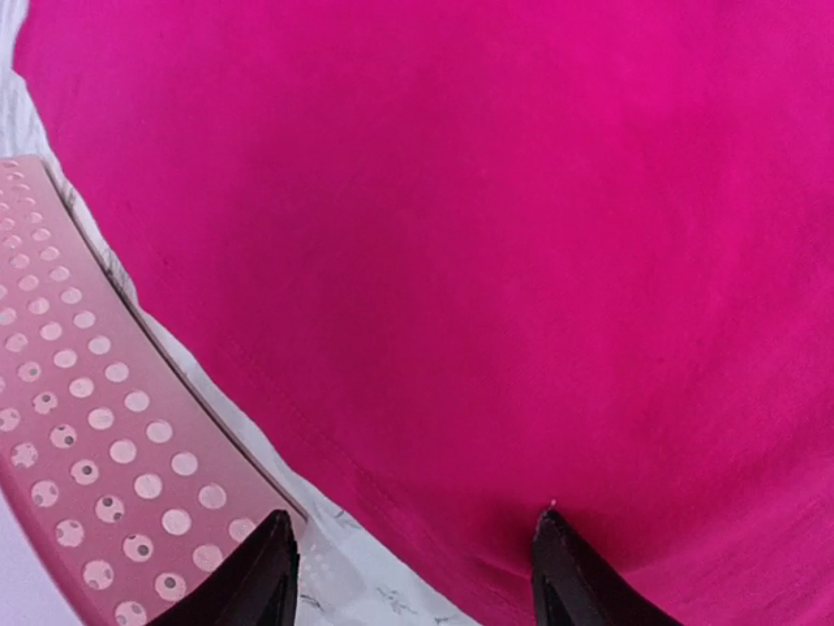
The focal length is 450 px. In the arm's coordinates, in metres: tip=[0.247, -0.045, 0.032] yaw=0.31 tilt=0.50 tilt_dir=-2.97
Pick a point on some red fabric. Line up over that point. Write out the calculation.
Red fabric: pixel (497, 251)
Going straight down, the gripper lands at: (446, 493)
Gap right in the picture ≈ 0.007 m
Gap up in the picture ≈ 0.063 m
Picture right, in the arm's axes = (cos(yaw), sin(yaw)) = (cos(0.31), sin(0.31)) = (0.952, 0.305)
Picture up, in the arm's axes = (-sin(yaw), cos(yaw)) = (-0.305, 0.952)
Move = gap right × picture right + gap up × picture up = 0.007 × (0.952, 0.305) + 0.063 × (-0.305, 0.952) = (-0.013, 0.062) m
Goal = tip + move = (0.247, -0.045) + (-0.013, 0.062) = (0.234, 0.017) m
Length of the move = √((-0.013)² + 0.062²) = 0.063 m
Lined up before moving (within 0.02 m)? 0.063 ≥ 0.02, so no
